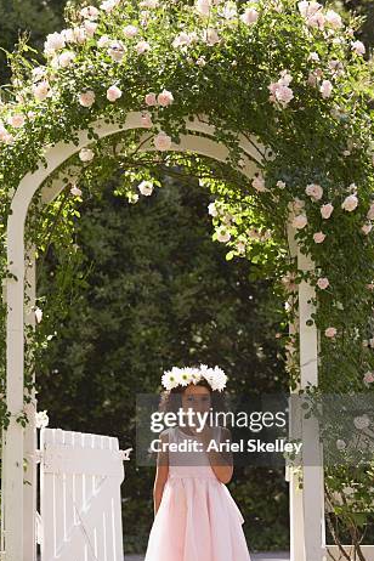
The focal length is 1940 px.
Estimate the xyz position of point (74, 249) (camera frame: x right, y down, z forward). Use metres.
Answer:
(-0.70, -0.19, 12.06)

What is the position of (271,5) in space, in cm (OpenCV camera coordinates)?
(45, -147, 1036)

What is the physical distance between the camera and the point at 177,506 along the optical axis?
8914 millimetres

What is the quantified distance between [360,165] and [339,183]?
0.87 ft

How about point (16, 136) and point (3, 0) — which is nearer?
point (16, 136)

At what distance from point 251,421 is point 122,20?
10607mm

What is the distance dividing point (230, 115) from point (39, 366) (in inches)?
74.7

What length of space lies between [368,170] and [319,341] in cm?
96

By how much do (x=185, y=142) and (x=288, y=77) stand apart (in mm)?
1501

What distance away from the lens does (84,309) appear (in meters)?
18.4

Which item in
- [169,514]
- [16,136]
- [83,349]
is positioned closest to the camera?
[169,514]

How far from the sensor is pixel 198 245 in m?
19.5

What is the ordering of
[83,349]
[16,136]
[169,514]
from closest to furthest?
[169,514], [16,136], [83,349]

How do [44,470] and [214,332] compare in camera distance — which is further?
[214,332]

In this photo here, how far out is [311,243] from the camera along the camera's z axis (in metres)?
10.2

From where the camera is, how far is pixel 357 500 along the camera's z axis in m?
10.7

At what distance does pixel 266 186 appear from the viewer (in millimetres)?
10054

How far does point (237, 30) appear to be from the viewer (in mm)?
10247

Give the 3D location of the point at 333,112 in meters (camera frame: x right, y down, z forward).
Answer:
(0.78, -0.90, 10.36)

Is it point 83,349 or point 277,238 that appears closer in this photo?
point 277,238

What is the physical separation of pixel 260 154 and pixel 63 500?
2895 mm

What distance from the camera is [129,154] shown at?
1181cm

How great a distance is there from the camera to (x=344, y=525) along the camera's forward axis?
36.5 ft
